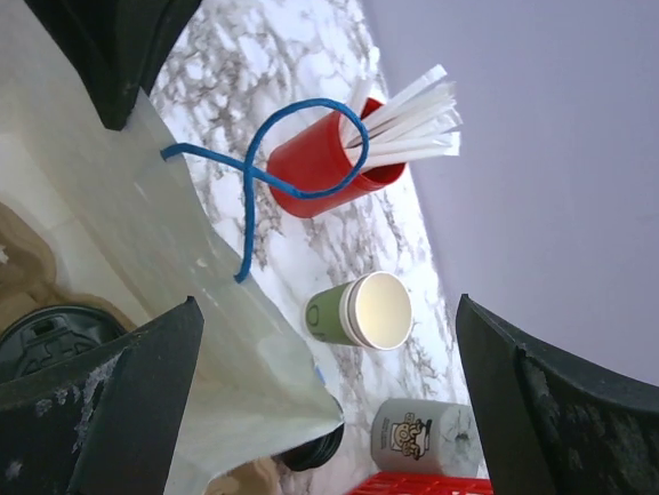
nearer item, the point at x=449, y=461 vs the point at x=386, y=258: The point at x=449, y=461
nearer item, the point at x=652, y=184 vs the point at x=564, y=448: The point at x=564, y=448
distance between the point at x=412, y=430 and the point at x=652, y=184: 16.4 inches
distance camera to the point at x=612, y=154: 21.3 inches
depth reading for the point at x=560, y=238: 24.1 inches
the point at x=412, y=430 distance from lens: 22.1 inches
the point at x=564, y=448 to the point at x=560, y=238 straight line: 23.9 inches
